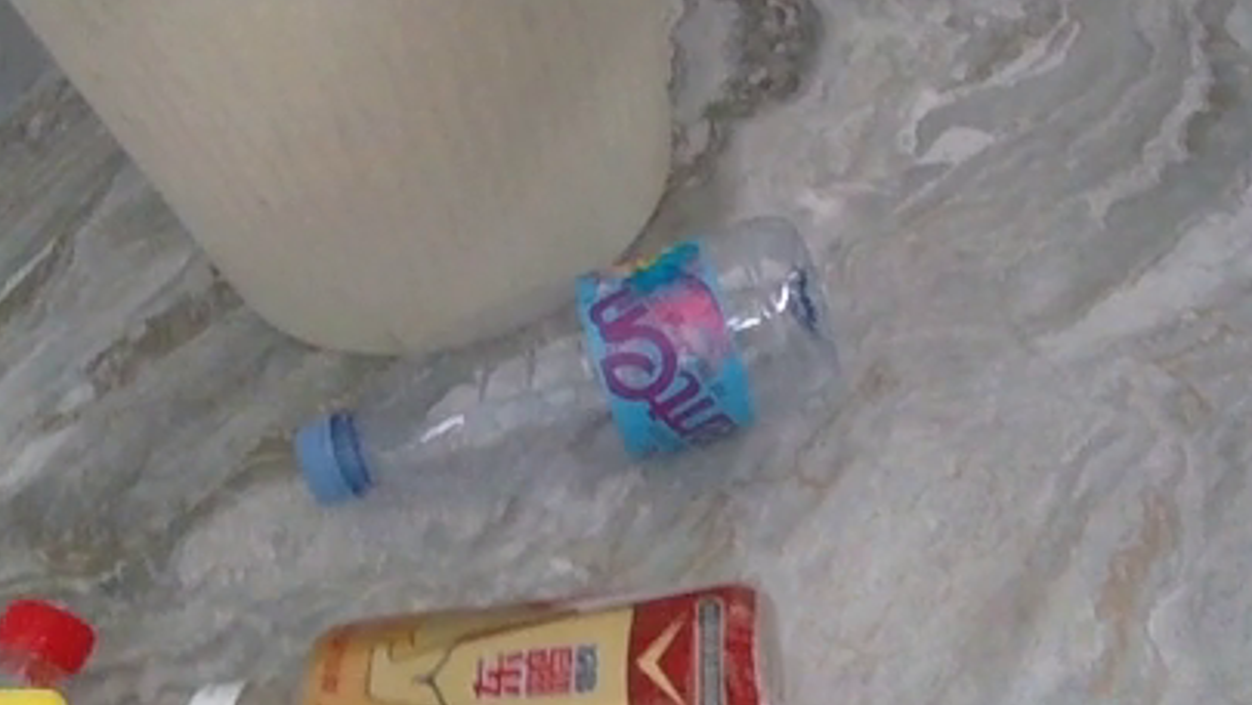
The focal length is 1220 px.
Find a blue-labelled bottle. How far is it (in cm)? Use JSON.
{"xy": [672, 350], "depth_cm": 41.1}
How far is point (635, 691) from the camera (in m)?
0.337
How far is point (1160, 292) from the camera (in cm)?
47.7
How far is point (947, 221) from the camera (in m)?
0.517
